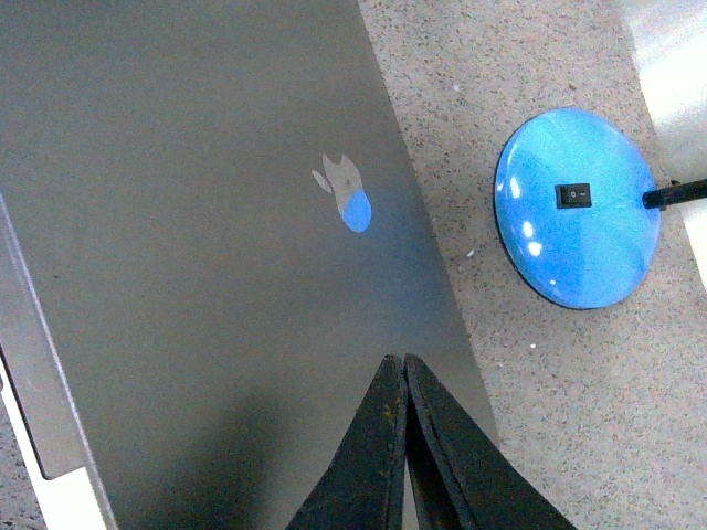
### If you stretched a string from the surface at (643, 358) straight to the surface at (491, 128), how long would it be? Round it.
20 cm

### What's the 3D distance the surface at (591, 342) to the lid located at (597, 248)? Round it.
7 cm

### Tell me how far into the scene the surface at (591, 342) sits, measured from the camera. Round it.
30 cm

